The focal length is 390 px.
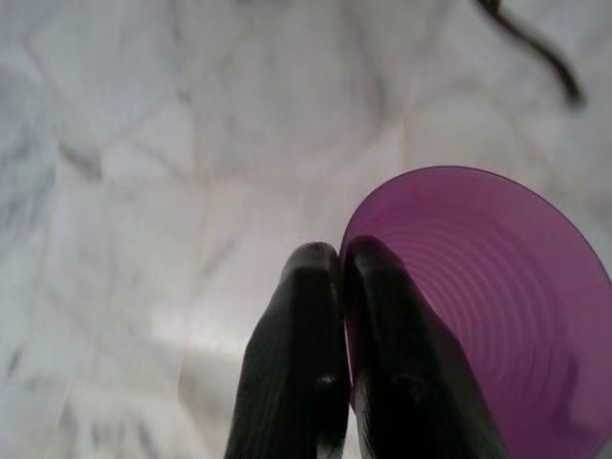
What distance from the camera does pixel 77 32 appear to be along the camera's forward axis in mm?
795

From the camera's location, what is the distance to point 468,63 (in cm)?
69.8

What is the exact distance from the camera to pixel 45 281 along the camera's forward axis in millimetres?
759

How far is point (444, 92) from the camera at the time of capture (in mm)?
687

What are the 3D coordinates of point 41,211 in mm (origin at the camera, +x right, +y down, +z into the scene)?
(-544, -33, 772)

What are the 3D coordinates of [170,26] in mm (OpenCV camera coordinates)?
(-282, -408, 771)

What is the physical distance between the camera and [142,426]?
0.672 metres

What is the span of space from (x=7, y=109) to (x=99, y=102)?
210 mm

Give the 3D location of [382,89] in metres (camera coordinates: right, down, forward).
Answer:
(0.134, -0.254, 0.703)

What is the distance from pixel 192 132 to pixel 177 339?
0.390 metres

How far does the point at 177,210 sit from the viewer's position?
725 millimetres

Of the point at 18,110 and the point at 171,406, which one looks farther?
the point at 18,110

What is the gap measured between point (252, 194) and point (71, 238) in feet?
1.264

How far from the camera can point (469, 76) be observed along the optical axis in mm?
692

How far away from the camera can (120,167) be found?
75.7 centimetres

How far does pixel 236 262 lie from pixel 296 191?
0.165 meters

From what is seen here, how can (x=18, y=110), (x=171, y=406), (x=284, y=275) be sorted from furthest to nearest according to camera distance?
1. (x=18, y=110)
2. (x=171, y=406)
3. (x=284, y=275)

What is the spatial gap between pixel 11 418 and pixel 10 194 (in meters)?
0.437

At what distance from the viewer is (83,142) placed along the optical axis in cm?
77.2

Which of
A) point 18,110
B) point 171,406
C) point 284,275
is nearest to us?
point 284,275

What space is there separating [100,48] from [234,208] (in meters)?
0.454

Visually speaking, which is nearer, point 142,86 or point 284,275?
point 284,275

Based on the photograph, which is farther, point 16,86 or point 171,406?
point 16,86
